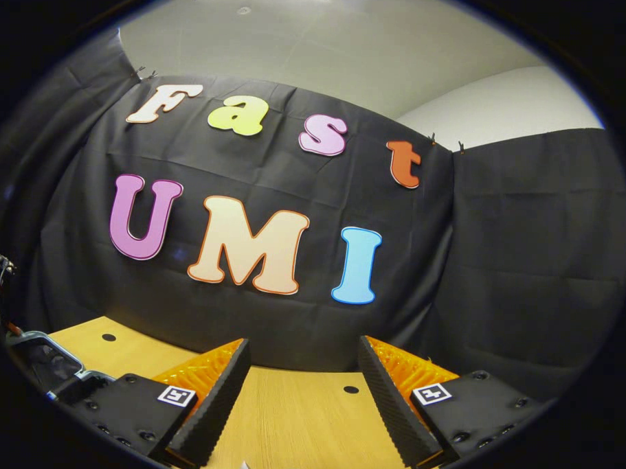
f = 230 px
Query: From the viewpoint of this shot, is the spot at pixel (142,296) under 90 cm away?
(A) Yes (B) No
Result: (A) Yes
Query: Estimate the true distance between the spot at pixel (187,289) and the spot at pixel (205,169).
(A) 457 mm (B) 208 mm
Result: (A) 457 mm
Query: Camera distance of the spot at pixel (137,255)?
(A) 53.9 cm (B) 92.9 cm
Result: (A) 53.9 cm
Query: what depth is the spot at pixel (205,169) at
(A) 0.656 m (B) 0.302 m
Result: (A) 0.656 m
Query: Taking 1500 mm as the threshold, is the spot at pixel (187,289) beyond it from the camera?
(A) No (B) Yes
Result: (A) No
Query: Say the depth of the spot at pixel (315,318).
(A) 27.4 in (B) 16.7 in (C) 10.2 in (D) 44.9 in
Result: (A) 27.4 in
